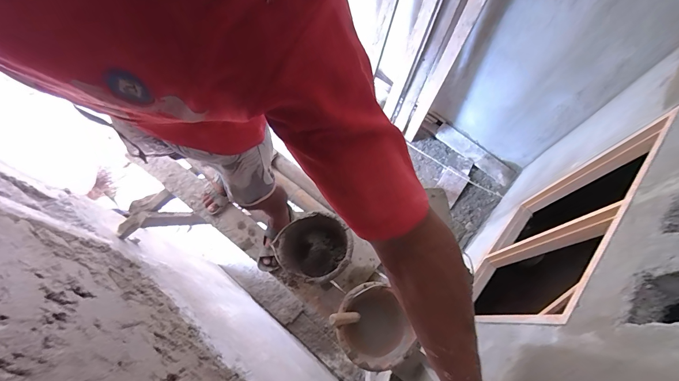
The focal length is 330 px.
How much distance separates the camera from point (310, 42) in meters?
0.183

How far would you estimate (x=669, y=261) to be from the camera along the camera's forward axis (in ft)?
2.992

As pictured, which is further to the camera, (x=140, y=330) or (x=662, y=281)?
(x=662, y=281)

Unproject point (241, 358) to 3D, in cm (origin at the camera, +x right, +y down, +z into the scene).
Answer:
(-35.8, 61.2, 119.5)

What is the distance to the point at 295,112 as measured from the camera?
0.206m

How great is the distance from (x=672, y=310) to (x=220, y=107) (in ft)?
4.285

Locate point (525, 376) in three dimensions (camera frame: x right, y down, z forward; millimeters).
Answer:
(597, 597, 1054)

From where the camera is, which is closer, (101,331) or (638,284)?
(101,331)

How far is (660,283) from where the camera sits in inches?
36.14

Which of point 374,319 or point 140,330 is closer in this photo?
point 140,330

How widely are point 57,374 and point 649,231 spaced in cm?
153.7

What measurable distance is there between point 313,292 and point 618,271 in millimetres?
1015

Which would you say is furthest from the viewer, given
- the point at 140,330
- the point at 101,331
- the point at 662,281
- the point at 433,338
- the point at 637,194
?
the point at 637,194

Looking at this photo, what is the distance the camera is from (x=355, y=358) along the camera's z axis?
1.026 meters

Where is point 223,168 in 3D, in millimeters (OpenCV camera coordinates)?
(-244, -45, 690)

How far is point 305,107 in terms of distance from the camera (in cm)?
20.1

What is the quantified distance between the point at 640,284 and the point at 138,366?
4.311 feet

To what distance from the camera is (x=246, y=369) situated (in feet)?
3.758

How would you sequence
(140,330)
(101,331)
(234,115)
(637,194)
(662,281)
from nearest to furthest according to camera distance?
(234,115), (101,331), (140,330), (662,281), (637,194)

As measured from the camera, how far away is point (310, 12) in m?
0.176

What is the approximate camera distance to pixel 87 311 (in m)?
0.663

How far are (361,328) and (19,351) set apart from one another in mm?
832

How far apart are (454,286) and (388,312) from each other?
2.747 ft
